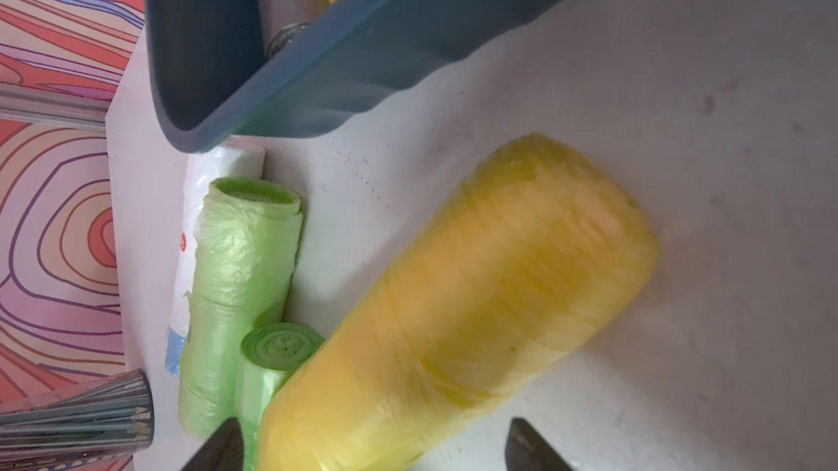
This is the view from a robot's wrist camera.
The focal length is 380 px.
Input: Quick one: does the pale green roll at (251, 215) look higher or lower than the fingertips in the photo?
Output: Higher
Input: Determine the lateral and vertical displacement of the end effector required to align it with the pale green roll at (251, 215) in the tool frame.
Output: 62 mm to the left, then 7 mm up
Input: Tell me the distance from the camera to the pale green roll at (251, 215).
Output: Roughly 187 mm
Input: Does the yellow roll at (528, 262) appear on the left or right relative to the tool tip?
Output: Right
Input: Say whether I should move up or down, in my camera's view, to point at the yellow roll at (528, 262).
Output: Up
